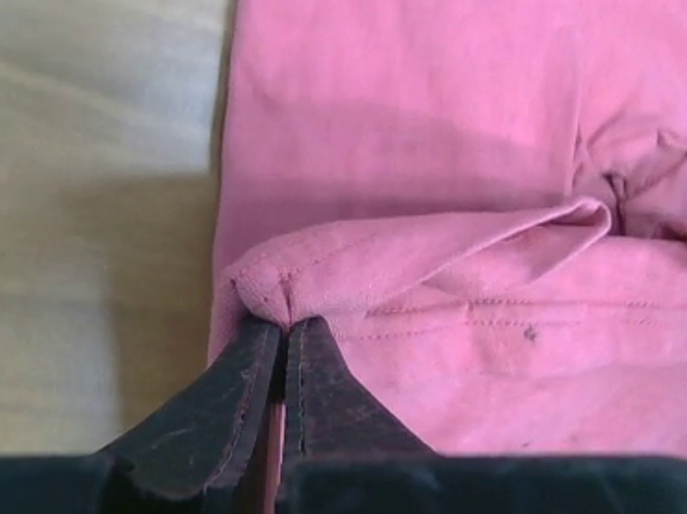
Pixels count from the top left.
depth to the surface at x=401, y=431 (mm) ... 86
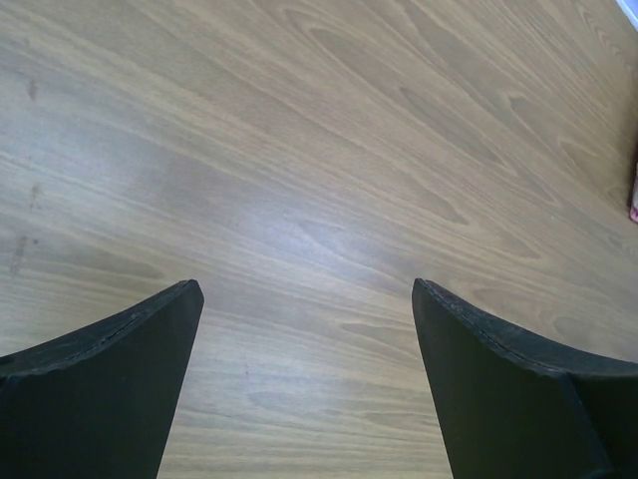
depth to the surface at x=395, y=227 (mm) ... 351
